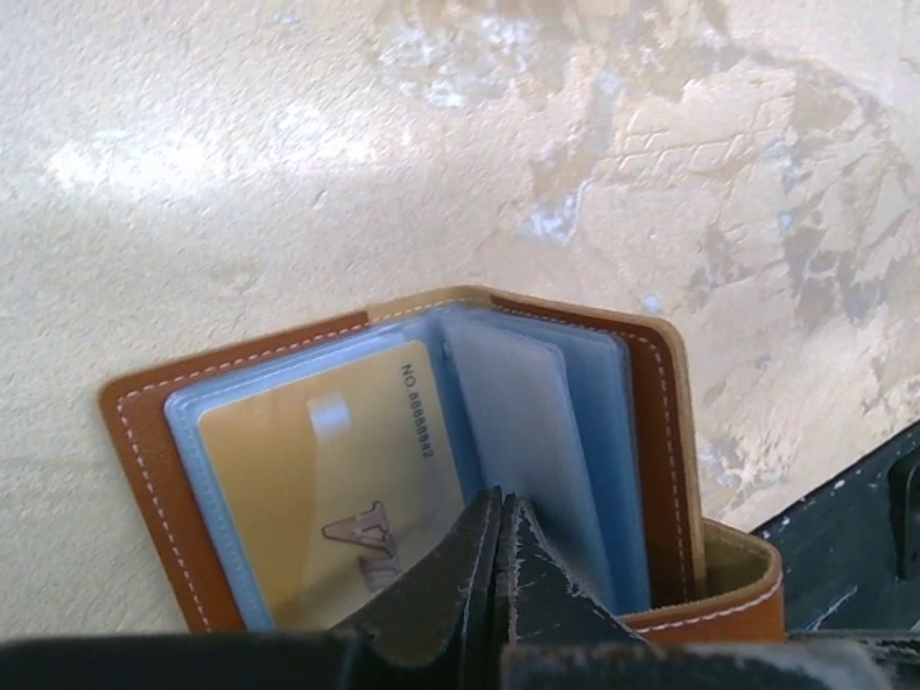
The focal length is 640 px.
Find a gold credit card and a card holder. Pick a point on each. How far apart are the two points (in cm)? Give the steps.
Gold credit card: at (334, 470), depth ≈ 14.8 cm
Card holder: at (744, 593), depth ≈ 11.1 cm
Difference across the image ≈ 8.5 cm
Depth difference = 14.8 − 11.1 = 3.7 cm
Total distance = √(difference across the image² + depth difference²) = √(8.5² + 3.7²) = 9.3 cm
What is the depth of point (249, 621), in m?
0.14
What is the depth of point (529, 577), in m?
0.09
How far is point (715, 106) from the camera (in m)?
0.21
